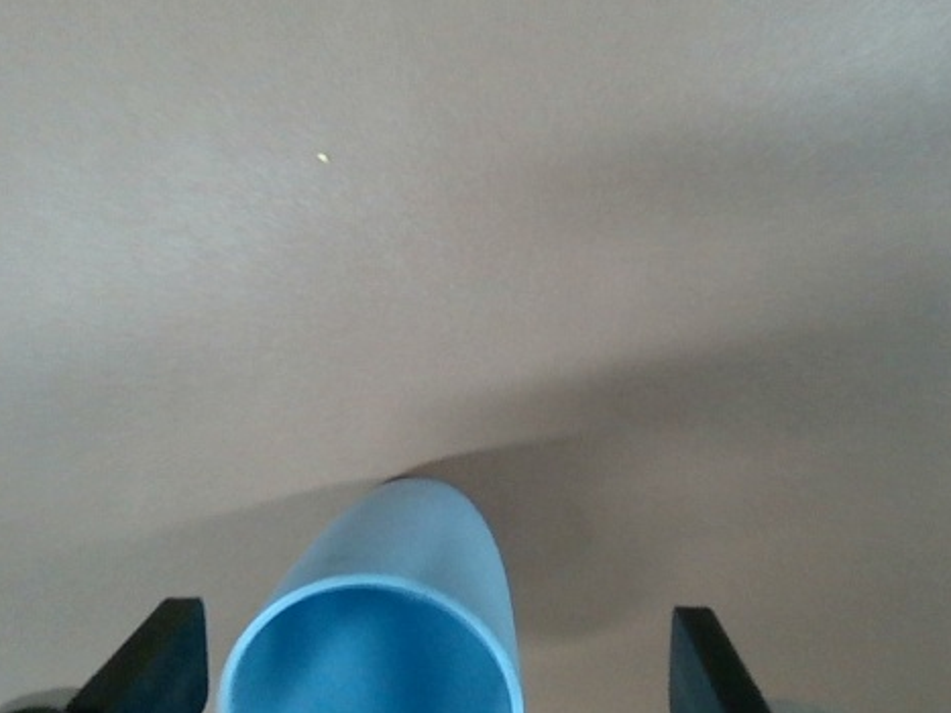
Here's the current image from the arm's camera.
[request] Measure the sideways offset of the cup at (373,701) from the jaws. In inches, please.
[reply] 1 inch left.
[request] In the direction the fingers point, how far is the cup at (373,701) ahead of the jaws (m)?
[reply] 0.09 meters.
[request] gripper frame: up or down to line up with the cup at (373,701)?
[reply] The gripper should go down.
